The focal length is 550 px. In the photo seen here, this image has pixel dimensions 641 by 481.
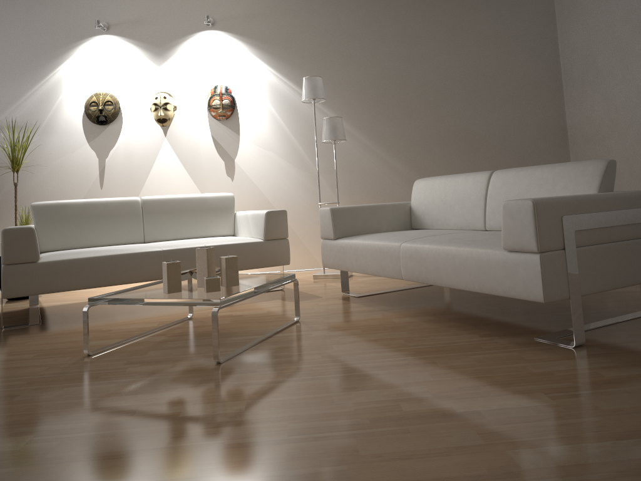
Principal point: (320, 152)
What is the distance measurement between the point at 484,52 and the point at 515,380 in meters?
4.02

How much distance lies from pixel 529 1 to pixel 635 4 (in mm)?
1303

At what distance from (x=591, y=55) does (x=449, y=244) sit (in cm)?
313

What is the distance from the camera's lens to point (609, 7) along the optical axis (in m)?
4.49

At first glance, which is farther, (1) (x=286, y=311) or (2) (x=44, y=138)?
(2) (x=44, y=138)

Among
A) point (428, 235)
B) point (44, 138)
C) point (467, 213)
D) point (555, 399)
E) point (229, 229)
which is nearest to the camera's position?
point (555, 399)

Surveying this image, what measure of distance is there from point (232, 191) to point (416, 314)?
258 cm

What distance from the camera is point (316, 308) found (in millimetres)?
3199

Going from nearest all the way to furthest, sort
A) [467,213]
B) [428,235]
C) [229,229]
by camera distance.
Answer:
1. [428,235]
2. [467,213]
3. [229,229]

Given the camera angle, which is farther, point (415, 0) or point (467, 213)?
point (415, 0)

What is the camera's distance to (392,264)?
9.48 ft

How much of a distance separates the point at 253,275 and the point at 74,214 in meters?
1.68

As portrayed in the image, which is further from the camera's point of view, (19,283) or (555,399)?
(19,283)

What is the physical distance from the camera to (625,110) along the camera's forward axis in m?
4.35

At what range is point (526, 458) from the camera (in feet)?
4.14

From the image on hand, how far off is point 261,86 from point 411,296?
2575 millimetres

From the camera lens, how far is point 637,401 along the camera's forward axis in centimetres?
155

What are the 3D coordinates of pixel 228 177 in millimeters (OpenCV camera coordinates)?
(-846, 229, 5058)

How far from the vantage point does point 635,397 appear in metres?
1.58

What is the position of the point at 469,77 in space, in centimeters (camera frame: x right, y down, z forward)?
(143, -72, 527)

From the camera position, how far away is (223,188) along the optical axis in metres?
5.04

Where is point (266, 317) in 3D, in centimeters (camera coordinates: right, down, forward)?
(-29, 91, 302)

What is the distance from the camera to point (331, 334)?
8.36 feet
